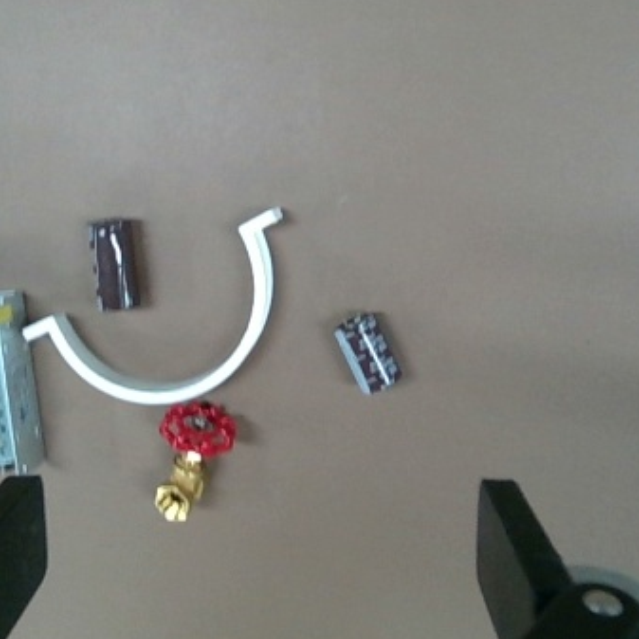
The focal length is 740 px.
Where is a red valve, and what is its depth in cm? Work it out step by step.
Location: (198, 427)
Endpoints: (160, 428), (236, 428)
Apparent size = 236 - 160 = 76 px
Physical size ≈ 5.1 cm
Depth = focal length * physical size / apparent size = 740 * 5.1 / 76 = 49.7 cm
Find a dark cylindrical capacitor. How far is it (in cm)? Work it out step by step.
Location: (118, 291)
Endpoints: (111, 218), (117, 309)
Apparent size = sqrt((117 - 111)^2 + (309 - 218)^2) = 91 px
Physical size ≈ 6.2 cm
Depth = focal length * physical size / apparent size = 740 * 6.2 / 91 = 50.4 cm
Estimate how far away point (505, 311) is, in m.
0.487
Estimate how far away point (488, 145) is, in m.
0.476
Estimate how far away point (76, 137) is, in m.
0.513
